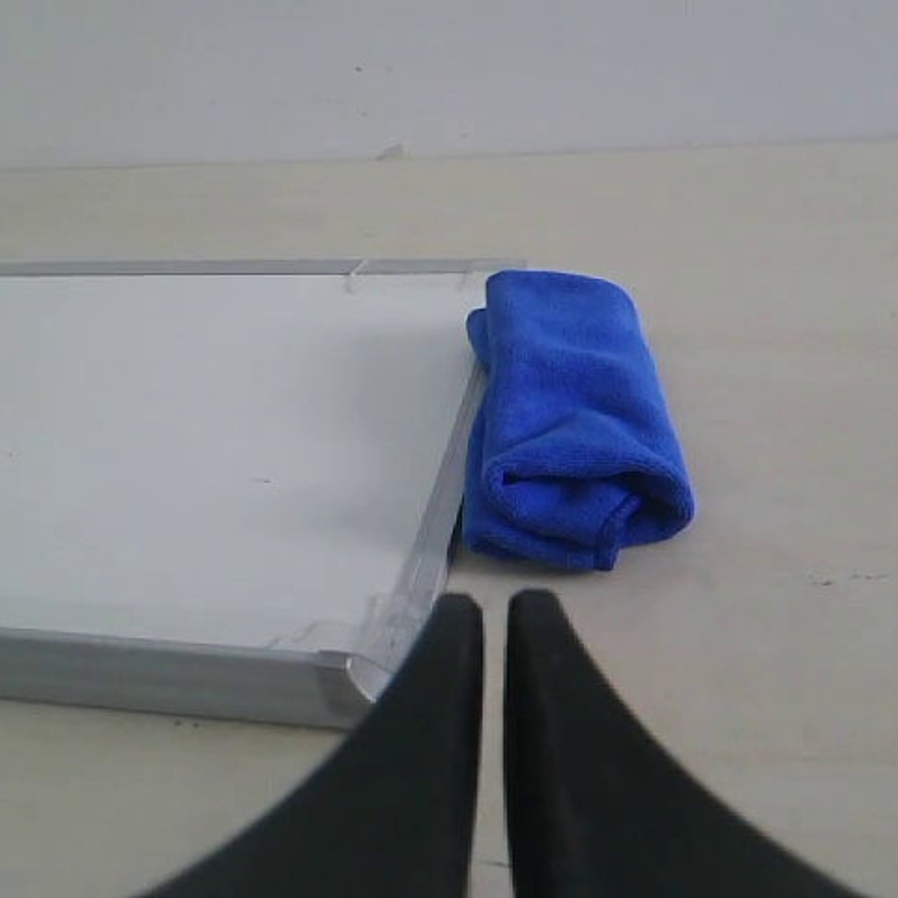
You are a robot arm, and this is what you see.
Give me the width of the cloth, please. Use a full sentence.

The cloth is approximately 0.082m in width.

